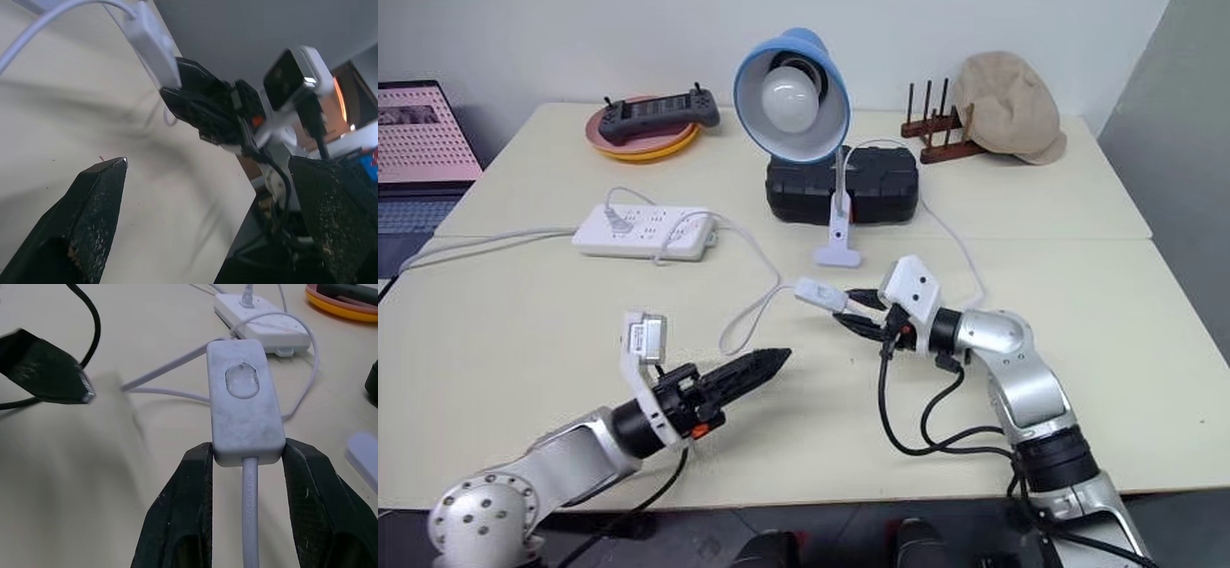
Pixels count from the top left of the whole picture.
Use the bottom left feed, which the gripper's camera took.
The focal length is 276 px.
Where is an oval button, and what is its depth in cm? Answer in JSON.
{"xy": [241, 383], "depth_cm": 10.5}
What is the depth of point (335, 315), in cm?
55.5
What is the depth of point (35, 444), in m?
0.208
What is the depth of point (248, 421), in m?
0.099
